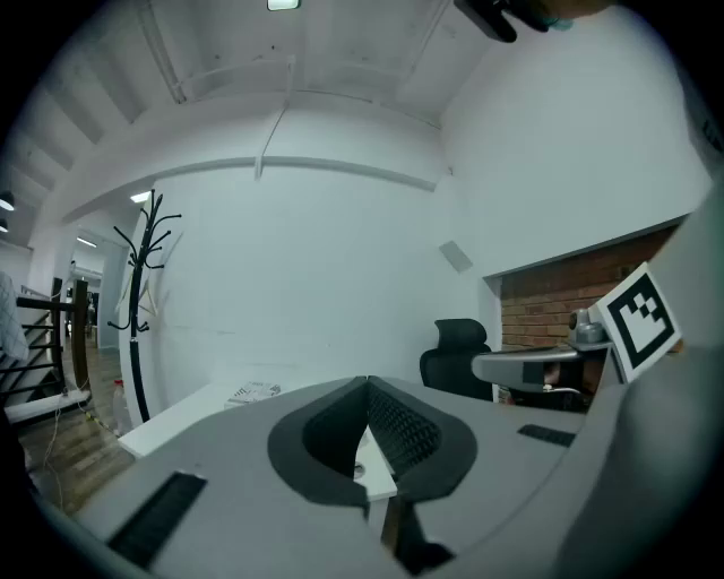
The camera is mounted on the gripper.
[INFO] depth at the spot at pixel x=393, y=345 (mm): 951
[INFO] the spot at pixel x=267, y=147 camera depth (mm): 890
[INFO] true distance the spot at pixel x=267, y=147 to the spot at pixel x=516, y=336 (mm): 2070
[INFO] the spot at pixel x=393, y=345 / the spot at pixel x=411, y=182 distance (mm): 1166
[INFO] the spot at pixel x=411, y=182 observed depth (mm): 1148
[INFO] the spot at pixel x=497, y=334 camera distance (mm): 952
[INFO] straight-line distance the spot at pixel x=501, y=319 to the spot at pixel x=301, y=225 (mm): 1409
